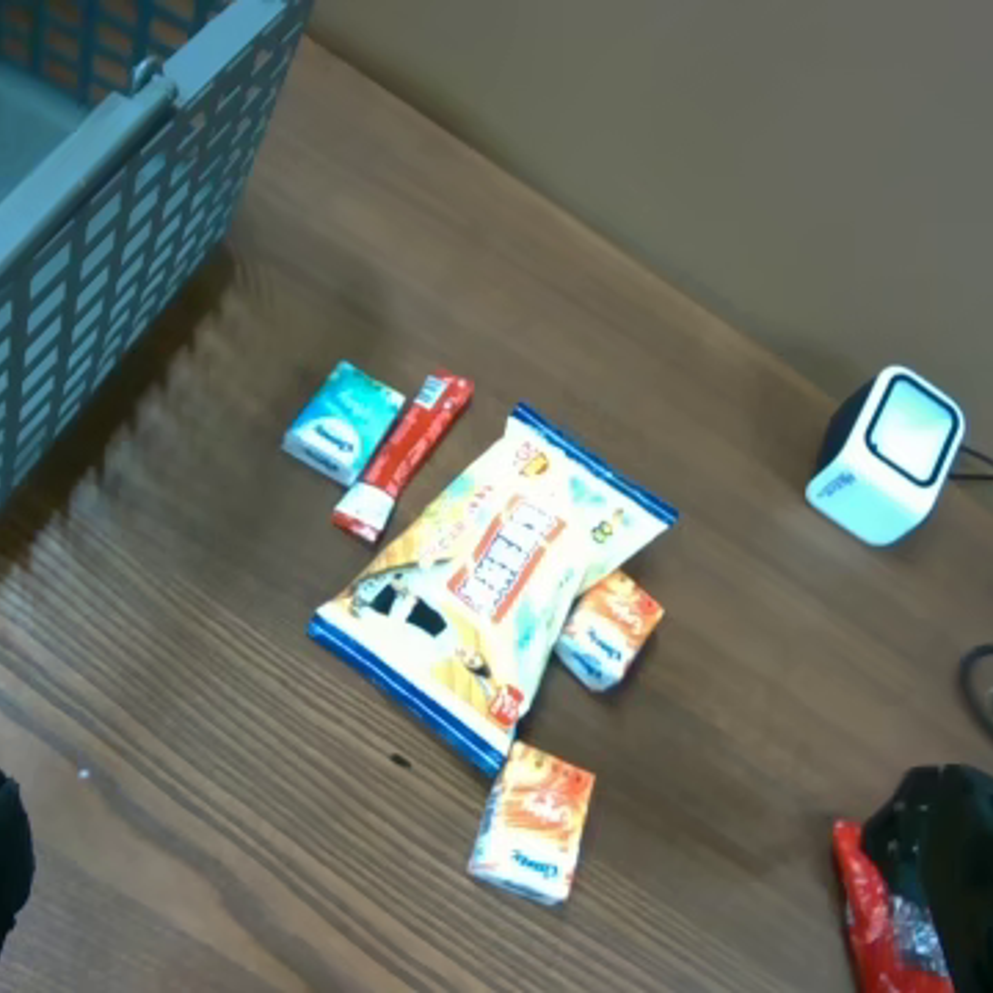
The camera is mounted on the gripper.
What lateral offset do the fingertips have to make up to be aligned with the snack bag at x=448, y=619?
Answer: left by 16mm
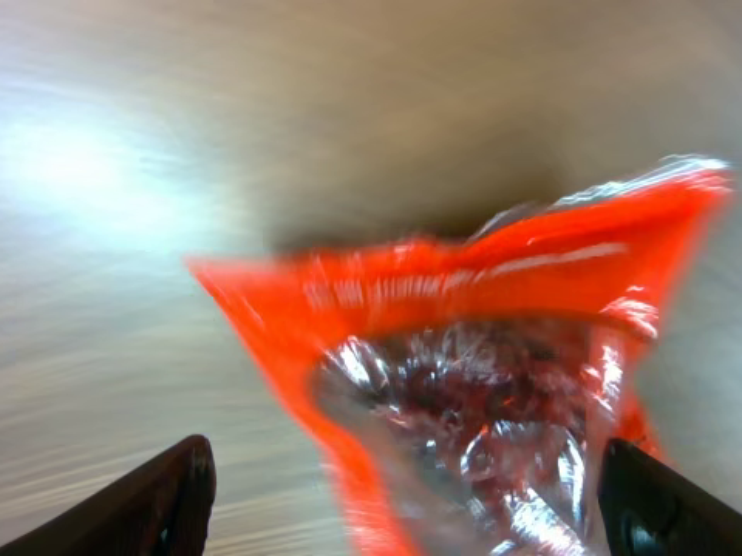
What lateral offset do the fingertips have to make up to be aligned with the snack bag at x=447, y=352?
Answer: right by 10mm
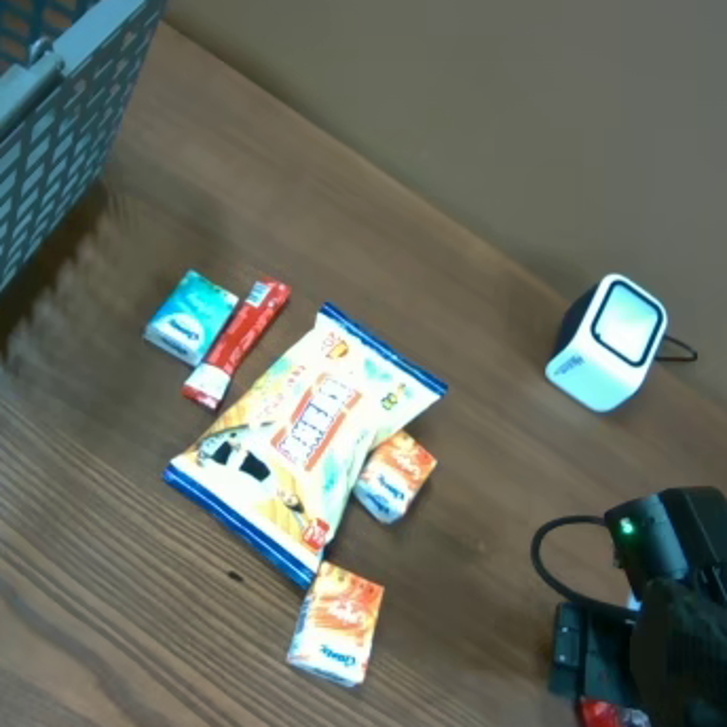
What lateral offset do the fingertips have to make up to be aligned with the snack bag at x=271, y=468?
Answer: left by 16mm
